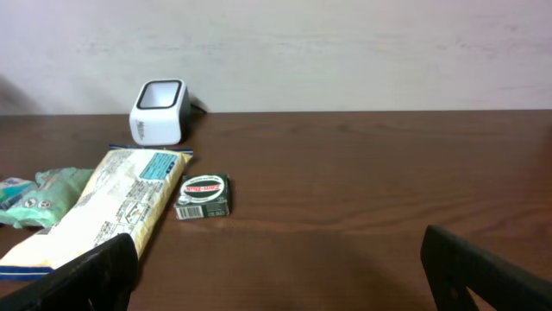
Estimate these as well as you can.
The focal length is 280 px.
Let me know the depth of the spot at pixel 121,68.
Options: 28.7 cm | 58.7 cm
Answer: 58.7 cm
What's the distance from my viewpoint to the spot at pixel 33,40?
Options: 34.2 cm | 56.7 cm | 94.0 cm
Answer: 56.7 cm
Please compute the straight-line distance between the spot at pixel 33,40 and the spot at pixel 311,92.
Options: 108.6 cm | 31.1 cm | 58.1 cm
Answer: 58.1 cm
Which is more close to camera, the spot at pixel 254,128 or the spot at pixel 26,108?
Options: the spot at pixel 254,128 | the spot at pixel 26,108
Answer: the spot at pixel 254,128
